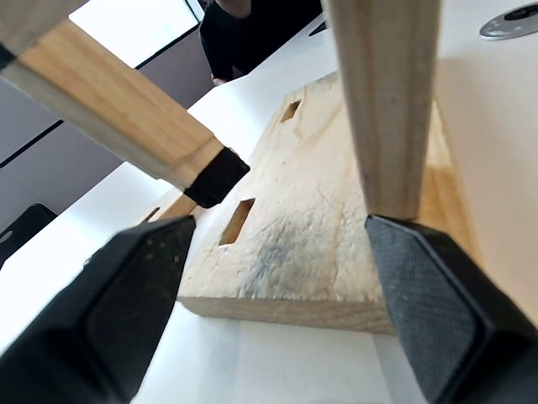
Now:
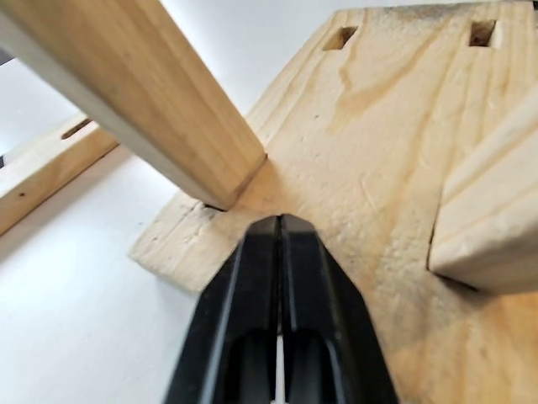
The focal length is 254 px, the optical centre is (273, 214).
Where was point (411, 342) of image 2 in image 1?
moved
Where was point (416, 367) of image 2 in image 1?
moved
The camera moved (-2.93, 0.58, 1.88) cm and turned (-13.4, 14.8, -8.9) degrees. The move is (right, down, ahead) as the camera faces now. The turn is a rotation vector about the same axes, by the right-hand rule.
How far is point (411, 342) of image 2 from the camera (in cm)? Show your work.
In image 1: it moved, so can't triangulate
Depth by eye ≈ 7.3 cm
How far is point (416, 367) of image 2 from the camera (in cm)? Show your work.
In image 1: it moved, so can't triangulate
Depth by eye ≈ 7.0 cm
